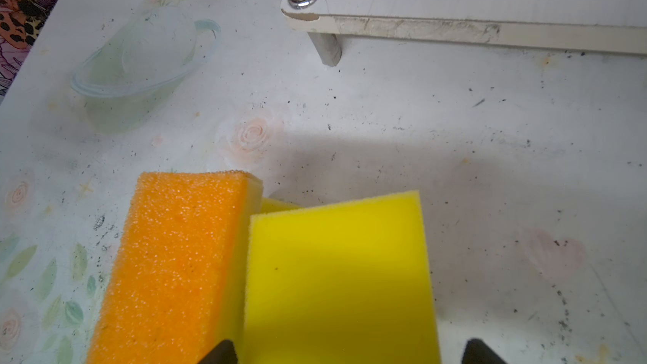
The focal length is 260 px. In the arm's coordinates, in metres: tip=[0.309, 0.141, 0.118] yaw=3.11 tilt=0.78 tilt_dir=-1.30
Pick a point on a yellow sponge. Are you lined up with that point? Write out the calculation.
Yellow sponge: pixel (339, 282)
Where the gripper would land, going straight down: (352, 351)
Offset right in the picture ≈ -0.002 m
Offset up in the picture ≈ 0.023 m
Picture right, in the arm's axes = (cos(yaw), sin(yaw)) = (cos(3.11), sin(3.11)) = (-1.000, 0.032)
Picture up, in the arm's axes = (-sin(yaw), cos(yaw)) = (-0.032, -1.000)
Move = offset right × picture right + offset up × picture up = -0.002 × (-1.000, 0.032) + 0.023 × (-0.032, -1.000) = (0.001, -0.023) m
Target = tip + move = (0.309, 0.141) + (0.001, -0.023) = (0.310, 0.118) m
Length of the move = √(0.001² + (-0.023)²) = 0.023 m
Lined up (within 0.02 m)? 0.023 ≥ 0.02, so no
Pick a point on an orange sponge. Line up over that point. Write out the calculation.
Orange sponge: pixel (168, 266)
Where the gripper would land, going straight down: (352, 351)
Offset right in the picture ≈ -0.096 m
Offset up in the picture ≈ 0.029 m
Picture right, in the arm's axes = (cos(yaw), sin(yaw)) = (cos(3.11), sin(3.11)) = (-1.000, 0.032)
Picture up, in the arm's axes = (-sin(yaw), cos(yaw)) = (-0.032, -1.000)
Move = offset right × picture right + offset up × picture up = -0.096 × (-1.000, 0.032) + 0.029 × (-0.032, -1.000) = (0.095, -0.032) m
Target = tip + move = (0.309, 0.141) + (0.095, -0.032) = (0.404, 0.109) m
Length of the move = √(0.095² + (-0.032)²) = 0.100 m
Lined up before the move (within 0.02 m)? 0.100 ≥ 0.02, so no
